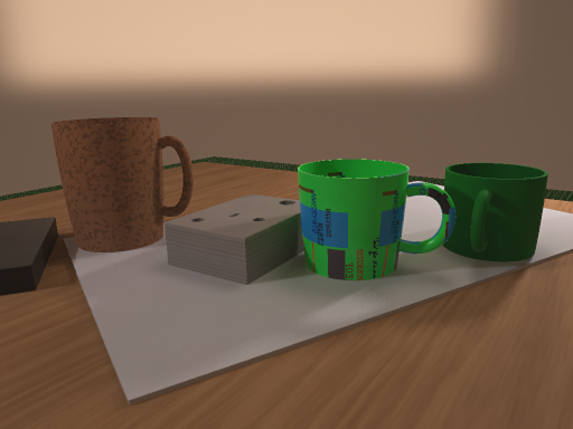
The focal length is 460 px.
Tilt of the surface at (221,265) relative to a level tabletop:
90°
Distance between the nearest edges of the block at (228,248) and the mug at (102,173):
3.2 cm
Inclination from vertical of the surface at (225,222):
90°
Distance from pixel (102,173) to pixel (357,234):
22.9 cm
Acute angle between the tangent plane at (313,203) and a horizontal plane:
87°
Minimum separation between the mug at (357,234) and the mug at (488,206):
1.3 cm
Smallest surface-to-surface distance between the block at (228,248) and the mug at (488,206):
11.2 cm
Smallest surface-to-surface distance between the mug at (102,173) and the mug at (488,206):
23.8 cm
